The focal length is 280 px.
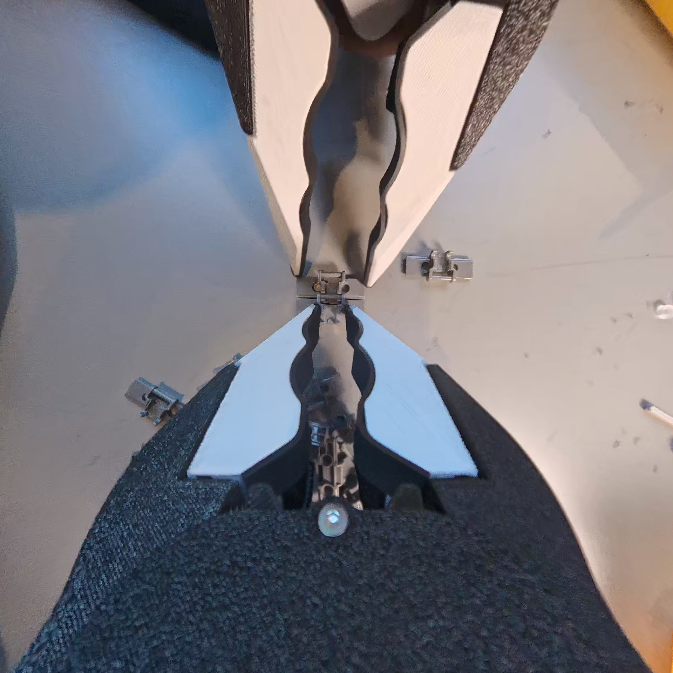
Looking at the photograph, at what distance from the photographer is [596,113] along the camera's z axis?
16.4cm

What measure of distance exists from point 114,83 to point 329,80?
146mm

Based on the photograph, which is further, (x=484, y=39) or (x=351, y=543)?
(x=484, y=39)

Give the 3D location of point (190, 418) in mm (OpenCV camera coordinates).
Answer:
(-39, 22, 75)

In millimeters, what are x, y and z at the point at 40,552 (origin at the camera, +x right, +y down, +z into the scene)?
(-161, 117, 154)

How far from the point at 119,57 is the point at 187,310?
144mm

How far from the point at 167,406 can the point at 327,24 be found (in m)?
0.169

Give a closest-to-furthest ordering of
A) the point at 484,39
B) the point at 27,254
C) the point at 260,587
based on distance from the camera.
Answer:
the point at 260,587 < the point at 484,39 < the point at 27,254

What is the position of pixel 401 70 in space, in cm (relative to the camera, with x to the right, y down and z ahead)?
(2.0, -8.2, 8.8)

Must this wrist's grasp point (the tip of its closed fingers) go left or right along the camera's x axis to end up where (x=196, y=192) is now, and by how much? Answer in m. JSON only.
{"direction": "left", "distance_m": 0.078}

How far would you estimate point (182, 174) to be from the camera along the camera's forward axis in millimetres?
157

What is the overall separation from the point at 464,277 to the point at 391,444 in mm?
124

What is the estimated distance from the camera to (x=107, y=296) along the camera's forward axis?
0.156 meters

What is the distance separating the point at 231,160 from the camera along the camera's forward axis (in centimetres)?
15.8

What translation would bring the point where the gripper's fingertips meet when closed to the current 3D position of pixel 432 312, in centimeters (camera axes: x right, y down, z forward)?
(5.5, 0.1, 0.9)

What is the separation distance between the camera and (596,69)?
16.4cm

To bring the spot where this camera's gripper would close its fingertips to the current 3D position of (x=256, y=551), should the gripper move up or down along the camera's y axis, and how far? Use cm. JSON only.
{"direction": "down", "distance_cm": 5.0}

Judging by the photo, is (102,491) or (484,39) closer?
(484,39)

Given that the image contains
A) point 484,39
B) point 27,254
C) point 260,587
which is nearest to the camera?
point 260,587

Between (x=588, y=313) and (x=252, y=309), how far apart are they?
193 millimetres

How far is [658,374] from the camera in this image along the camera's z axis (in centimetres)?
16.4

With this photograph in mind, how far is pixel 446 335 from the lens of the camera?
0.162 metres

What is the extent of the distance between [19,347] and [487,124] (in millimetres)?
244

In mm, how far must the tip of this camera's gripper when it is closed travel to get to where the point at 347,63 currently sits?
140

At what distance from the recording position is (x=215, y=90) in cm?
15.8

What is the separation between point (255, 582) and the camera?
0.044 m

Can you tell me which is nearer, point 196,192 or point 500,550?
point 500,550
